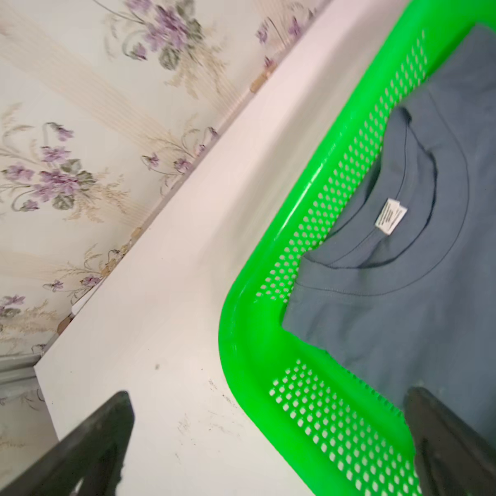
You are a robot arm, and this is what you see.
Input: What's the horizontal offset of the sticker from the tool tip in this view?
Output: 0.106 m to the right
Input: Is the grey t-shirt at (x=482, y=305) sitting left or right of the fingertips?
Output: Right
Input: I need to know whether the green basket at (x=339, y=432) is less than 0.2 m from the hand's fingertips. (yes/no)
Output: Yes
Input: For this image, determine the depth of the sticker.
Output: 0.247 m
Input: Quick one: depth of the grey t-shirt?
Output: 0.229 m
